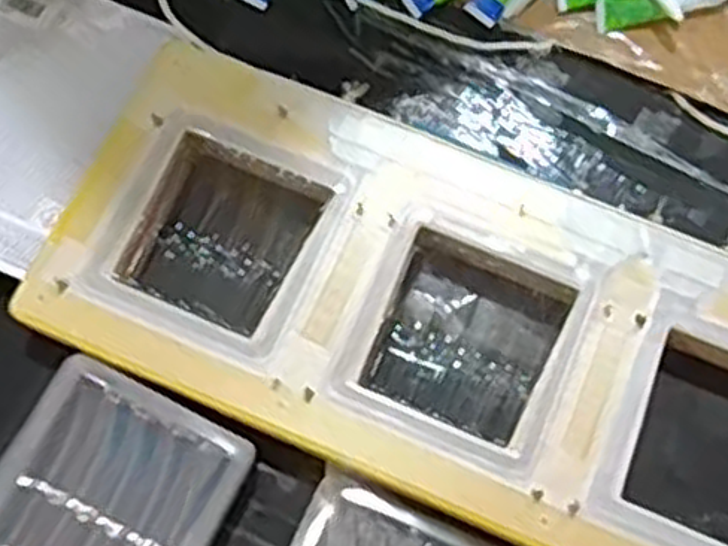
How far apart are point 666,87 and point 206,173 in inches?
10.35

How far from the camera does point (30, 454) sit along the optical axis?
50.1 cm

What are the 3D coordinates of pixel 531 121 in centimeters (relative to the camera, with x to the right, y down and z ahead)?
(9.6, -8.7, 55.6)

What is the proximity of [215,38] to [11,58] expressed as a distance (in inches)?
4.47

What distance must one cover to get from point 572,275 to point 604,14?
0.167 meters

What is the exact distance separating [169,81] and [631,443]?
303mm

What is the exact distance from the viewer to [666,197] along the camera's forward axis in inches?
21.15

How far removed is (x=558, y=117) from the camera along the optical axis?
555 millimetres

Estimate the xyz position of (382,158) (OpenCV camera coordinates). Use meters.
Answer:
(0.010, -0.060, 0.515)

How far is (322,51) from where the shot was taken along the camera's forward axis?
0.582 m

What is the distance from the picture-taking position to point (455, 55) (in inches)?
22.46

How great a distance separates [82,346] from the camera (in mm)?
513

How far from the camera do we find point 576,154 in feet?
1.796

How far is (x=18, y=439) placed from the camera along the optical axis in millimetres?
500

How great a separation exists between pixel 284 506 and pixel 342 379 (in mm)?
77

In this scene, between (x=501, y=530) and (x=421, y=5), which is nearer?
(x=501, y=530)

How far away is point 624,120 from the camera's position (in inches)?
21.74

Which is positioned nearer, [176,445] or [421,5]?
[176,445]

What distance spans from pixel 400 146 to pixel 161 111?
0.128 meters

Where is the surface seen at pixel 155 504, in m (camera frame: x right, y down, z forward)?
(-0.097, 0.108, 0.496)
